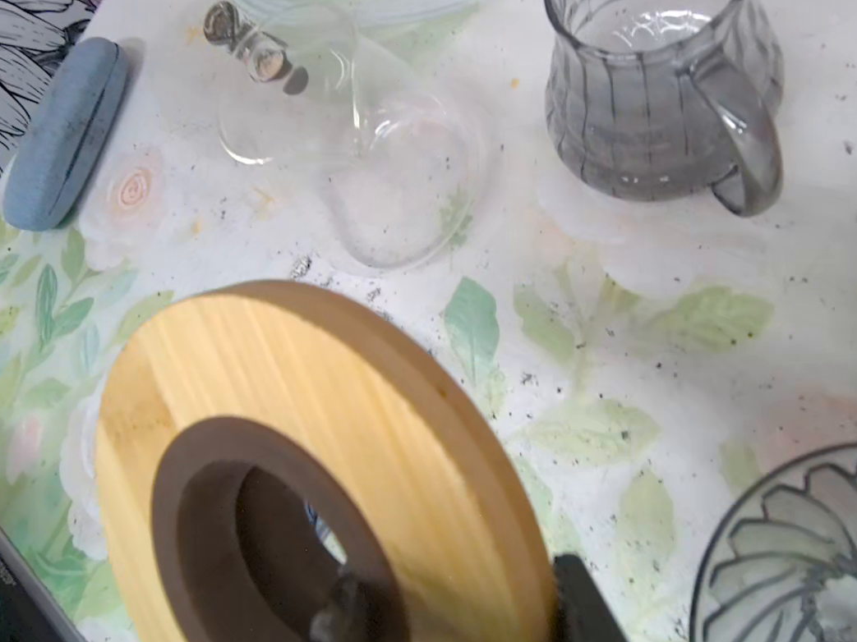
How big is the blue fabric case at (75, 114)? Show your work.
Actual size ≈ 15.6 cm
Edges: (22, 228), (110, 41)
Size in pixels = √((110 − 22)² + (228 − 41)²) = 207 px
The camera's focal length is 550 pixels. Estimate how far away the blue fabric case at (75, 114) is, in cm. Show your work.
Distance = focal length × actual size / size in pixels = 550 × 15.6 / 207 = 41.4 cm
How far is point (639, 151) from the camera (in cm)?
24.0
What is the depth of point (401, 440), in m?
0.078
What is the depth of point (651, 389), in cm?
25.4
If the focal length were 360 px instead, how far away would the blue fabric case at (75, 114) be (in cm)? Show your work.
Distance = focal length × actual size / size in pixels = 360 × 15.6 / 207 = 27.1 cm
